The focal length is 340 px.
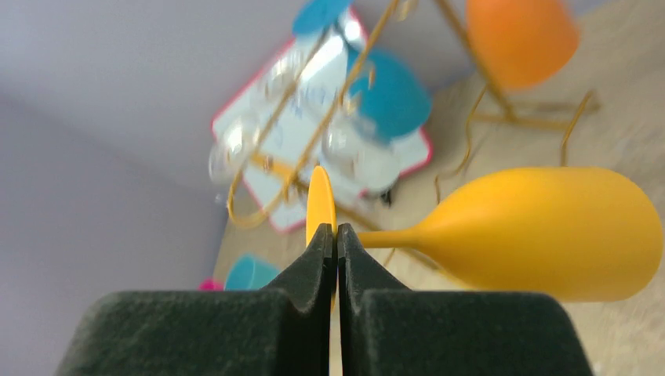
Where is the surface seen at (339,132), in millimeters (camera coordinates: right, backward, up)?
(0, -374, 67)

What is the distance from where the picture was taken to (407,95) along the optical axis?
392 millimetres

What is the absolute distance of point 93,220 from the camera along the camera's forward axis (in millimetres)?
839

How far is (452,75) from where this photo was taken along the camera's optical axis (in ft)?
2.111

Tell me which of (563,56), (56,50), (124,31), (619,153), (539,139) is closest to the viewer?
(563,56)

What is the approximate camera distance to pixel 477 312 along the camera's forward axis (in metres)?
0.033

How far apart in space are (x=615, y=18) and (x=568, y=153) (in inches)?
8.73

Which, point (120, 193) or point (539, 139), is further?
point (120, 193)

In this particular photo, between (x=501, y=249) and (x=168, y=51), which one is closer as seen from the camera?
(x=501, y=249)

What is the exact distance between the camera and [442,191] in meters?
0.556

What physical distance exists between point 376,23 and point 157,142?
64.2cm

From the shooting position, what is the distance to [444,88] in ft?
2.163

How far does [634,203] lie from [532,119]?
397mm

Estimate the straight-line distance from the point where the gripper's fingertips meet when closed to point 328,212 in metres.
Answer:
0.007

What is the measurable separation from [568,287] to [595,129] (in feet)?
1.251

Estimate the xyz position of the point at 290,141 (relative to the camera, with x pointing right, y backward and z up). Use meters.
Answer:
(-0.095, -0.672, 0.103)

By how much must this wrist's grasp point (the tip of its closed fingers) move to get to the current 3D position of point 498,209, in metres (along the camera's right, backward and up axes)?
(0.075, -0.006, 0.008)

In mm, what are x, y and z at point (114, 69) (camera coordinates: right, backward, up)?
(-459, -686, 254)

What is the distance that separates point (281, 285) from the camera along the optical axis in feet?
0.262

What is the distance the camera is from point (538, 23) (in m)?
0.292

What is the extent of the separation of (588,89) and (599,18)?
0.423 feet

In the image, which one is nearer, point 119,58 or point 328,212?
point 328,212

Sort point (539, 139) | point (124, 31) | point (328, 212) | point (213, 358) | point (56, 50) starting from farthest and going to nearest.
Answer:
point (56, 50)
point (124, 31)
point (539, 139)
point (328, 212)
point (213, 358)

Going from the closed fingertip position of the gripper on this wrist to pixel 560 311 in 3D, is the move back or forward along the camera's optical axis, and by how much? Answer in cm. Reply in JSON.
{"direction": "back", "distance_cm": 11.6}

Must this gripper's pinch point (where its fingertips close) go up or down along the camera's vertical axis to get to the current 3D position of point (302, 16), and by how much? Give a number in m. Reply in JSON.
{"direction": "up", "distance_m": 0.194}

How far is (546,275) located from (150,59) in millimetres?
747

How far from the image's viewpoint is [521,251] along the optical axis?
15.0cm
